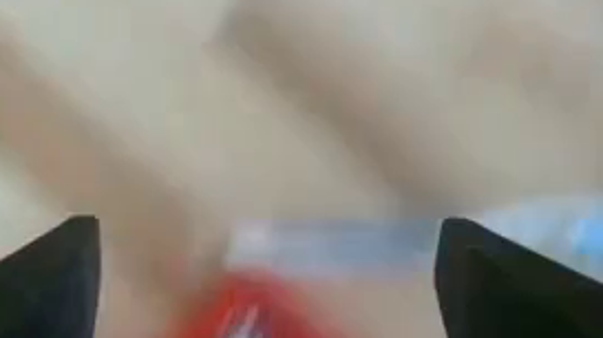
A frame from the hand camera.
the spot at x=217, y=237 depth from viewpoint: 275 millimetres
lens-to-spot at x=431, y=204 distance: 283 millimetres
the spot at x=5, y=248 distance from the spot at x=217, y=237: 81 millimetres
